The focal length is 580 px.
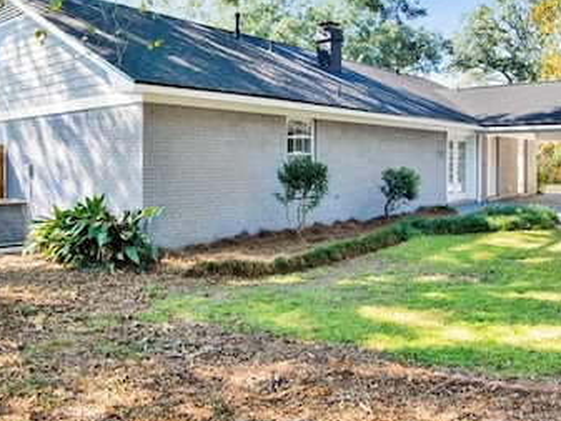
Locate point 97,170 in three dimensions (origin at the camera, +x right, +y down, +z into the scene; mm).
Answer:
(-3260, -731, 10539)

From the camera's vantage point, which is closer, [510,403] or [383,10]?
[510,403]

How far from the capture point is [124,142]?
392 inches

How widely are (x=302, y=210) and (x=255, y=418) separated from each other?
848 cm

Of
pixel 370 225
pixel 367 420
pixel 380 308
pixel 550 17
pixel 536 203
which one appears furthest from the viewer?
pixel 550 17

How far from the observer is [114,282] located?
7.64 meters

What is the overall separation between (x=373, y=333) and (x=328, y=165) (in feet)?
26.9

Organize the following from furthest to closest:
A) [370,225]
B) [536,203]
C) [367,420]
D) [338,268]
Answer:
[536,203], [370,225], [338,268], [367,420]

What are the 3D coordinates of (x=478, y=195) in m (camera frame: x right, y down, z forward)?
(6.61, -0.52, 19.21)

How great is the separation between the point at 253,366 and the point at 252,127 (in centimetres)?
757

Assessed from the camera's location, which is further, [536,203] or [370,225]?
[536,203]

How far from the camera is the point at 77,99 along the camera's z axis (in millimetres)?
10801

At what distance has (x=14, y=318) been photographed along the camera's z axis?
5.76 meters

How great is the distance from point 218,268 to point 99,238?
1747 mm

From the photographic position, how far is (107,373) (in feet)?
14.1

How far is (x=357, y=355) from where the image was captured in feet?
15.3

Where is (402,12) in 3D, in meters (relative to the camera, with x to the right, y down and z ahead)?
(2.02, -3.29, 9.43)

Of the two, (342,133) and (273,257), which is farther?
(342,133)

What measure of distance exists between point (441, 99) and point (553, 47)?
12.7m

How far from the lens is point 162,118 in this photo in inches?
389

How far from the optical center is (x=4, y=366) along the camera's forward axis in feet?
14.5

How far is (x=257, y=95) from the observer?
10738 mm

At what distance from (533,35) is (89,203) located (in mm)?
31352
